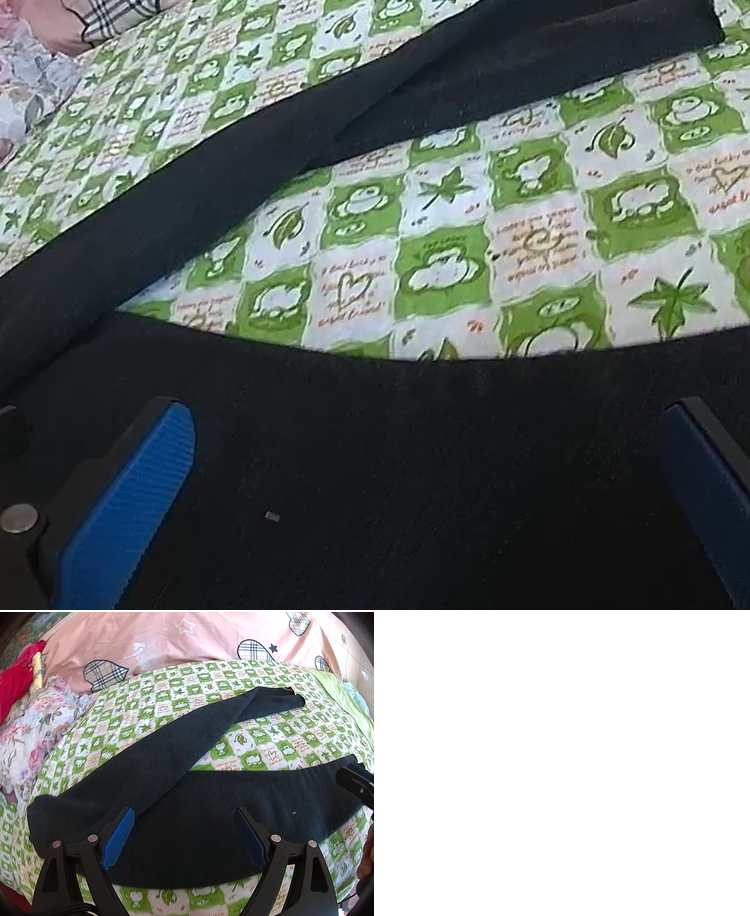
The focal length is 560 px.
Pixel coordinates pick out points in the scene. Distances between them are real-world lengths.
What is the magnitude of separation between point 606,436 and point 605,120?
0.163 meters

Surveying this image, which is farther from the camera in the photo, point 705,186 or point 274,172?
point 274,172

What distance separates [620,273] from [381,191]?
12.8 cm

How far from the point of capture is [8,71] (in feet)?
1.808

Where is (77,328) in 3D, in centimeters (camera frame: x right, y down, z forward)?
(-16.5, 1.7, 27.6)

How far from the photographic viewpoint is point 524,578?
0.442 feet

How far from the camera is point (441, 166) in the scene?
26.8 centimetres

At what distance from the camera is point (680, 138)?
20.8 cm

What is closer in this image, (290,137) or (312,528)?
(312,528)

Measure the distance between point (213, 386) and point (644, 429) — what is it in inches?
6.55

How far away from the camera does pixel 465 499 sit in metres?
0.158

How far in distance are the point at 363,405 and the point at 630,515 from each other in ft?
0.323

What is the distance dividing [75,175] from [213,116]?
0.507 feet

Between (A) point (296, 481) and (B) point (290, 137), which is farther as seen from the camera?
(B) point (290, 137)

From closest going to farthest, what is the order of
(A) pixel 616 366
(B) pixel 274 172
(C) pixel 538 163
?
(A) pixel 616 366 → (C) pixel 538 163 → (B) pixel 274 172

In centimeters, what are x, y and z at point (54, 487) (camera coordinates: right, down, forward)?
(-15.3, 9.1, 22.2)

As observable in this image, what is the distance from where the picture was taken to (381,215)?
0.838 ft

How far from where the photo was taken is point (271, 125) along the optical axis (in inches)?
12.19

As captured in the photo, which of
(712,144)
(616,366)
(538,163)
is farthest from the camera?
(538,163)

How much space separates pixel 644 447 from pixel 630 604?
0.044 m

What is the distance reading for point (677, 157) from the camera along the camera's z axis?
0.667ft

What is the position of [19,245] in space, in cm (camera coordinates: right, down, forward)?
(-30.7, -4.0, 40.3)

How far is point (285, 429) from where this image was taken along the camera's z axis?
20.1 cm
